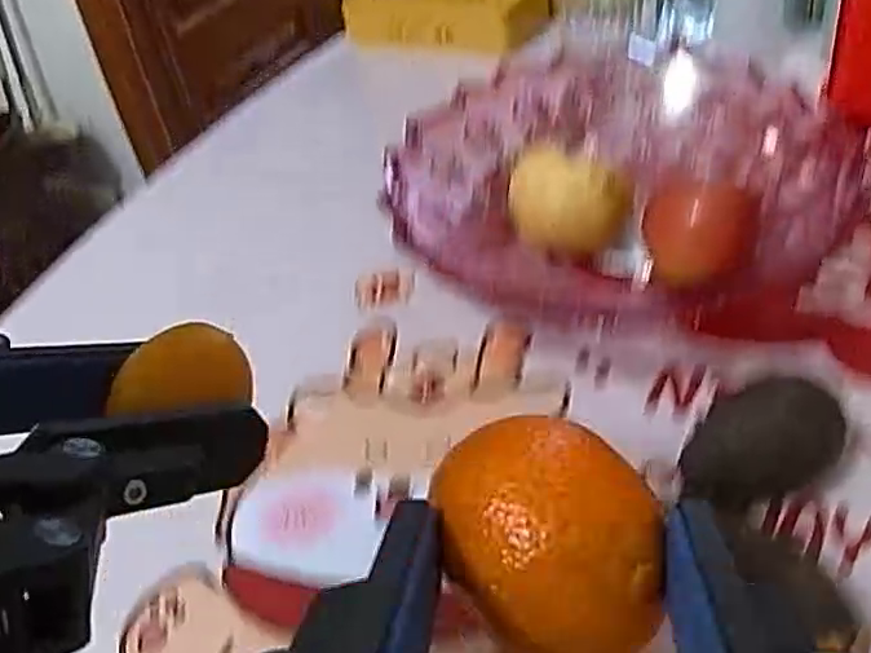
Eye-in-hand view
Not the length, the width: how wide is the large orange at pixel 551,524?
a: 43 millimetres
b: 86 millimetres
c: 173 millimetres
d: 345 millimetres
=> a: 43 millimetres
